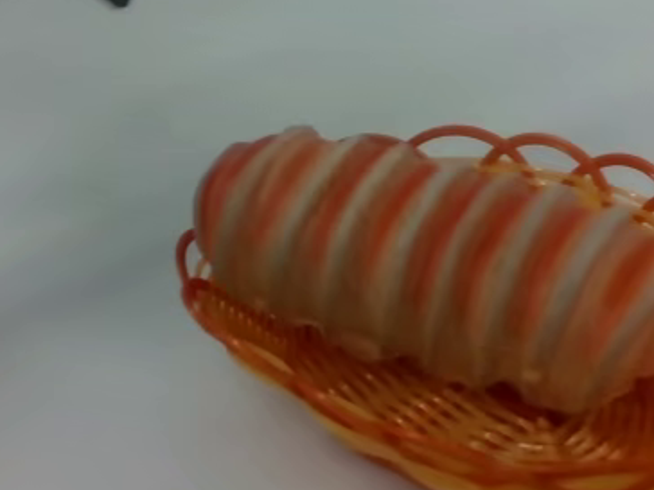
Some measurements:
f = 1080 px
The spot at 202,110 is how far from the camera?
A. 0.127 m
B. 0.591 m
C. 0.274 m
B

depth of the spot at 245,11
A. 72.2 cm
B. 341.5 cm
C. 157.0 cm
A

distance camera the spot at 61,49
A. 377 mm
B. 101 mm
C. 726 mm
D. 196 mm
C

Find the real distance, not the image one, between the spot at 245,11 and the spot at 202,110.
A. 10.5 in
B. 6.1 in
B

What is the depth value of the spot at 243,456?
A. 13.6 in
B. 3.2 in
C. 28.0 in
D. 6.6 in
A

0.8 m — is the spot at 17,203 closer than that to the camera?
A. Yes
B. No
A

